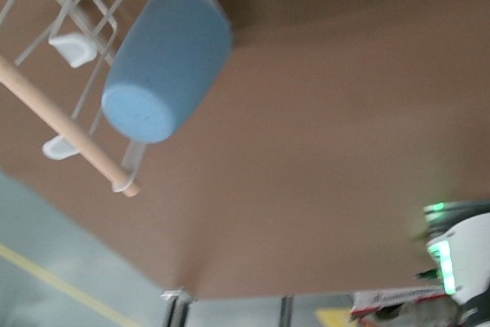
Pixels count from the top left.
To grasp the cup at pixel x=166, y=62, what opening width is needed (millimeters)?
Roughly 67 mm
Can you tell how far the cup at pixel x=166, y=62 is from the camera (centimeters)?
Roughly 29.8 cm
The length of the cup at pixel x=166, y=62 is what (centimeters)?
Roughly 12.0 cm
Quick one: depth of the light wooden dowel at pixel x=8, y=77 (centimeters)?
Roughly 26.8 cm
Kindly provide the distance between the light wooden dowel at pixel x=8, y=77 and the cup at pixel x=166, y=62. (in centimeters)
Roughly 9.6 cm
